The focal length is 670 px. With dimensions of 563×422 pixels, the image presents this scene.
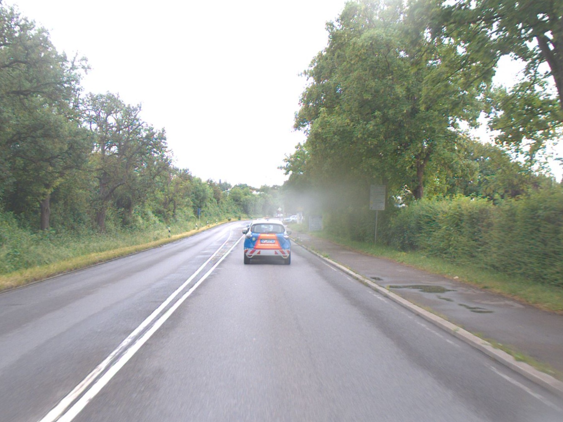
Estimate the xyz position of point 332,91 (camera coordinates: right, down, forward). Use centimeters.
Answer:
(266, -594, 3516)

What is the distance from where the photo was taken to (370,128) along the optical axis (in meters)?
29.6

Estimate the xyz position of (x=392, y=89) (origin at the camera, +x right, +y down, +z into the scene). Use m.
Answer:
(4.95, -5.20, 30.14)

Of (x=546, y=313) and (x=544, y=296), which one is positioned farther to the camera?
(x=544, y=296)

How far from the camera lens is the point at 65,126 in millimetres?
27469

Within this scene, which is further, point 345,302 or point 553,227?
point 553,227

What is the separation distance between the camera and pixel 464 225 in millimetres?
21321

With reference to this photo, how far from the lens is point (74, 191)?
3788cm

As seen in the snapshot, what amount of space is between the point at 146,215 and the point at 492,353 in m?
60.0

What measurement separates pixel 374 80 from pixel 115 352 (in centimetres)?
2435

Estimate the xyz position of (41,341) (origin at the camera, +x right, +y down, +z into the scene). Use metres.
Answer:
(-2.96, 1.53, 8.20)

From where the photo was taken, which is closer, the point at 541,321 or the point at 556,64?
the point at 541,321

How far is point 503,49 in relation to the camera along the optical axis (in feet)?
41.8

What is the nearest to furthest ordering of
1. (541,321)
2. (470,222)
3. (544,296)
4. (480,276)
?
(541,321) → (544,296) → (480,276) → (470,222)

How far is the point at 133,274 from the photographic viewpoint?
18.6m

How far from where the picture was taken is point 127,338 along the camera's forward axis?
8.30 m

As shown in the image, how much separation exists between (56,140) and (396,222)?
16.4 meters

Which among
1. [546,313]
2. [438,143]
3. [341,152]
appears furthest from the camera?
[341,152]

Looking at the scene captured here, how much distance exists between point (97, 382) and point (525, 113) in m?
14.5

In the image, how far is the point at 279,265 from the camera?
21.6 m

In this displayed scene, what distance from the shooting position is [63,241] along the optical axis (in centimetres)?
3168

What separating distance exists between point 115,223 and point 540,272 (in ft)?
130

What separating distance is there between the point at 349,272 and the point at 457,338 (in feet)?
34.7
